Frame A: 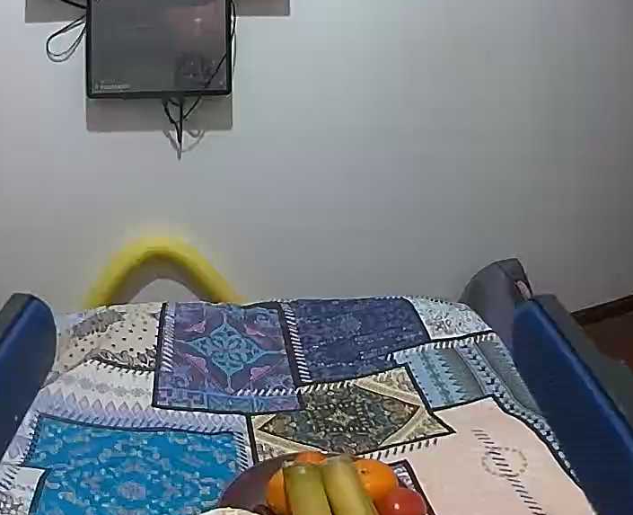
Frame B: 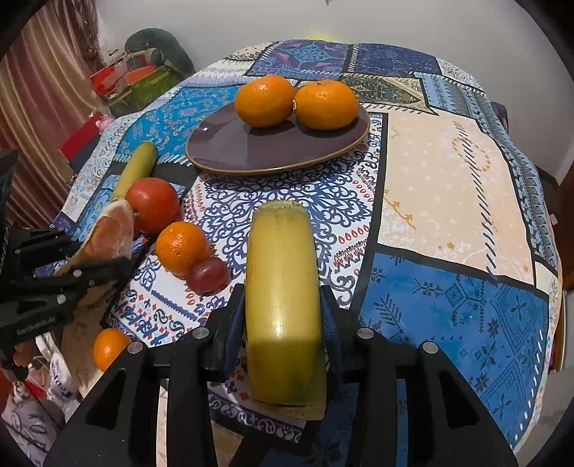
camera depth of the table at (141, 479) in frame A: 0.56 m
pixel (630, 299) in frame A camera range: 2.21 m
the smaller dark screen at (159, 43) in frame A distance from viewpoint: 1.33 m
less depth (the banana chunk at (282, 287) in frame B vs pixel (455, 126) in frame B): the banana chunk at (282, 287) in frame B
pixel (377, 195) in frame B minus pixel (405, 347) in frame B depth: 0.09 m
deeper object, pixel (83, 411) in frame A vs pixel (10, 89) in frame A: pixel (10, 89) in frame A
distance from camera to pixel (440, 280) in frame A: 1.88 m
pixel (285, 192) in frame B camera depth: 0.17 m
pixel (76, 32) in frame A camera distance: 1.34 m
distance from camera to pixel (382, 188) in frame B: 0.16 m
